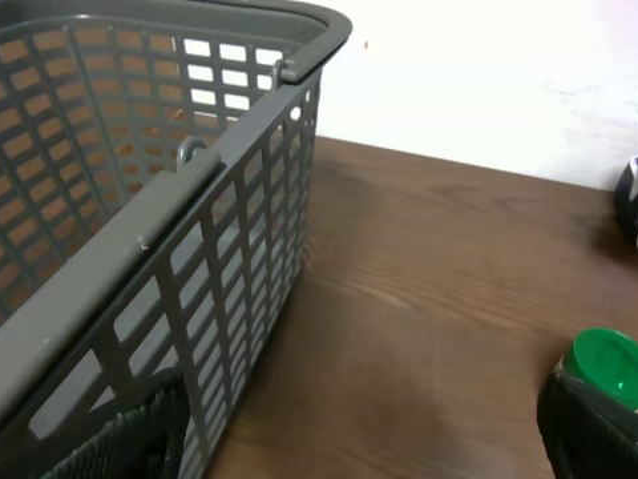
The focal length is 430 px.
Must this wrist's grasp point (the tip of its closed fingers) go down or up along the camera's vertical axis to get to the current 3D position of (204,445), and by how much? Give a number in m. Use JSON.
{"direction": "down", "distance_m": 0.099}

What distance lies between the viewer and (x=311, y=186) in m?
0.644

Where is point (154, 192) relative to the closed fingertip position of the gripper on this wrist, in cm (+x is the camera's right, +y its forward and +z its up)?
(-6.3, 5.6, 5.0)

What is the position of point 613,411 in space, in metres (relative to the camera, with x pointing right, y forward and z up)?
(0.049, 0.066, -0.029)

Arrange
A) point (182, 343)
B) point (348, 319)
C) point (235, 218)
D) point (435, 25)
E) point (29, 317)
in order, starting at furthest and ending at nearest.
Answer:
point (435, 25)
point (348, 319)
point (235, 218)
point (182, 343)
point (29, 317)

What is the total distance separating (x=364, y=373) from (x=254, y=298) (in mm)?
153

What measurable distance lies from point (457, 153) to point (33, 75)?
1.888 ft

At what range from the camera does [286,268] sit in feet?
1.285

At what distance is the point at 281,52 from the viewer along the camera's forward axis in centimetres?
38.6

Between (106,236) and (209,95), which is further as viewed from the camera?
(209,95)

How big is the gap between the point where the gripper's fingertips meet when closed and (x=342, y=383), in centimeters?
31.8

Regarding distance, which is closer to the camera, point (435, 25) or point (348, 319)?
point (348, 319)

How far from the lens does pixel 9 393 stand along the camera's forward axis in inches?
3.83

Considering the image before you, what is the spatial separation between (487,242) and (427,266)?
0.100m

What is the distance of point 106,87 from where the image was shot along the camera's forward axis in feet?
1.485

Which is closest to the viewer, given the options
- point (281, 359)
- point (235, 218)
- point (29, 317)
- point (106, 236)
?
point (29, 317)

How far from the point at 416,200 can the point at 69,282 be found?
55.1 centimetres

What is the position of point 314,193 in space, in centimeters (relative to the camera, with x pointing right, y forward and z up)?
(-0.5, 63.1, 6.7)

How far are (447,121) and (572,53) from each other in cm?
19.9

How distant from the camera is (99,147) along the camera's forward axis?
0.477m

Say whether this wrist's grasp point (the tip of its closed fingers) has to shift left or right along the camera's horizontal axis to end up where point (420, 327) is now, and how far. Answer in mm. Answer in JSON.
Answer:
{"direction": "right", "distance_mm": 99}

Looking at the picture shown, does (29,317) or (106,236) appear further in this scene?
(106,236)

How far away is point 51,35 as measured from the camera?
0.415m

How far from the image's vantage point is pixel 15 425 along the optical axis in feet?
0.327

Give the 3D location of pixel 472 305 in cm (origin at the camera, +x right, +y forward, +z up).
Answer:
(17.2, 46.8, -7.4)

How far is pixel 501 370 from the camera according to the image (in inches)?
15.97

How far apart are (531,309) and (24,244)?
51.5 cm
